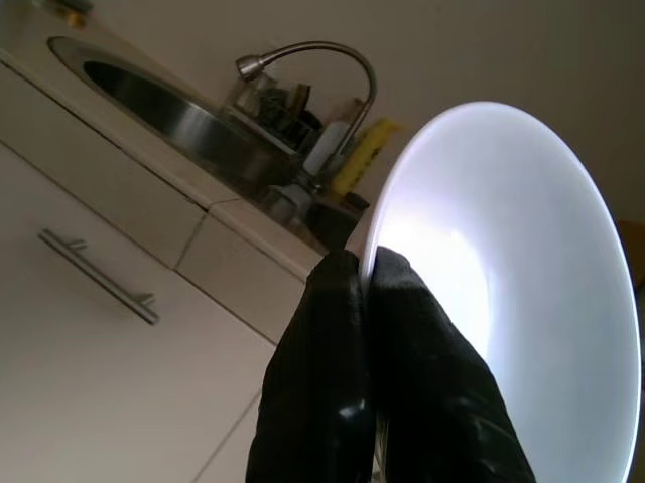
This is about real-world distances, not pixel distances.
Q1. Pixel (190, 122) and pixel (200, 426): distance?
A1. 62.4 cm

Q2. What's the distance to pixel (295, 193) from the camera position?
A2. 68.8 cm

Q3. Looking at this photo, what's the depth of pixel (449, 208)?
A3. 15.3 cm

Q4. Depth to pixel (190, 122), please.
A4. 85.7 cm

